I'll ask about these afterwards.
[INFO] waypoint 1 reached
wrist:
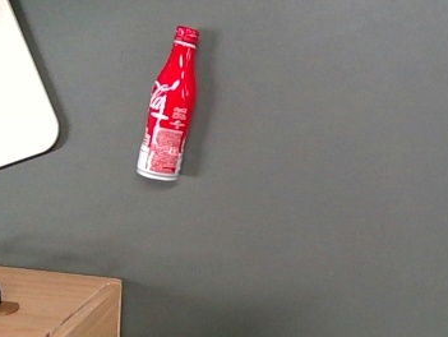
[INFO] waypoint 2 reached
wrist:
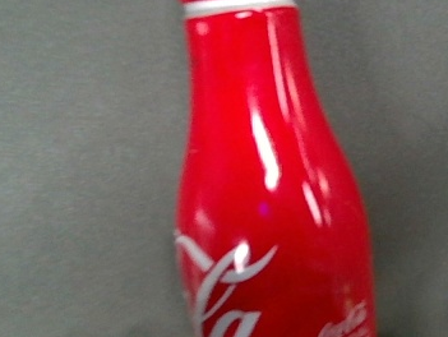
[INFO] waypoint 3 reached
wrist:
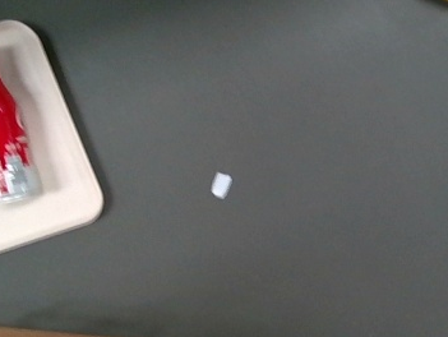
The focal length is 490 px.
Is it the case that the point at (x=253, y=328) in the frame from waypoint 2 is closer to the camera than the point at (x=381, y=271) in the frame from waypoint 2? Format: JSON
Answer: {"value": true}
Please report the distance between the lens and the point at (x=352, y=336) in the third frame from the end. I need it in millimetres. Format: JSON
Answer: {"value_mm": 653}
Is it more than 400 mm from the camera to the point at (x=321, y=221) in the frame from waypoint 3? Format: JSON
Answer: {"value": true}
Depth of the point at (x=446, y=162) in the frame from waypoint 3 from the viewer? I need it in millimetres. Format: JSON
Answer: {"value_mm": 602}
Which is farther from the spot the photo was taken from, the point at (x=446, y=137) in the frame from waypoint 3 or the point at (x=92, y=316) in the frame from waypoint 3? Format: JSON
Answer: {"value": "point at (x=92, y=316) in the frame from waypoint 3"}
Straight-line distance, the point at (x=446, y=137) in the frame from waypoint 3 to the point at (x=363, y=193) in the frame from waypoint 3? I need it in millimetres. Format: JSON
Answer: {"value_mm": 129}
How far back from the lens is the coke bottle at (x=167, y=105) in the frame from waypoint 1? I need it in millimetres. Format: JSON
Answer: {"value_mm": 609}
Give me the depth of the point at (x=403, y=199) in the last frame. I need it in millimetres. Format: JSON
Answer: {"value_mm": 616}
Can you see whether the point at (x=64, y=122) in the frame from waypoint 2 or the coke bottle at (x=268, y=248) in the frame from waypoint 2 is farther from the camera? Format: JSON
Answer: {"value": "point at (x=64, y=122) in the frame from waypoint 2"}
